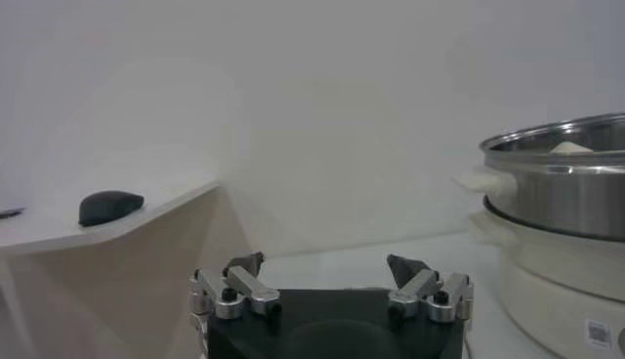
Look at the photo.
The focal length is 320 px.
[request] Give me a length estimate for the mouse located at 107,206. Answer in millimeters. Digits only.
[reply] 97
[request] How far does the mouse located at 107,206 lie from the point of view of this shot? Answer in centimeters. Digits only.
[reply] 47.0
